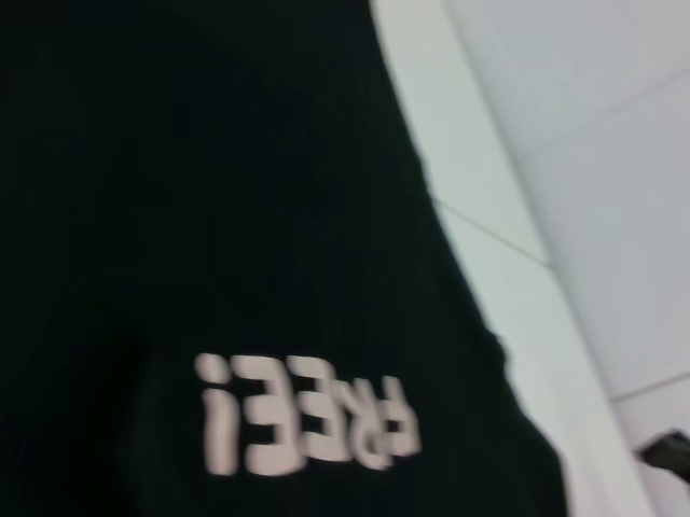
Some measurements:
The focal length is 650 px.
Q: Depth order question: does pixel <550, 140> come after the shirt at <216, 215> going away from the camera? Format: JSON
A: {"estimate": true}
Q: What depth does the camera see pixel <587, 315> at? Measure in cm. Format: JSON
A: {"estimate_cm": 84.8}
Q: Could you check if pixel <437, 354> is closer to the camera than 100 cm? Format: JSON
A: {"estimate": true}
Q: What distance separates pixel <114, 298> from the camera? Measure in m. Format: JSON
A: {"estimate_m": 0.243}
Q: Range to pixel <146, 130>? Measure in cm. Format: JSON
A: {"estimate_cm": 30.2}
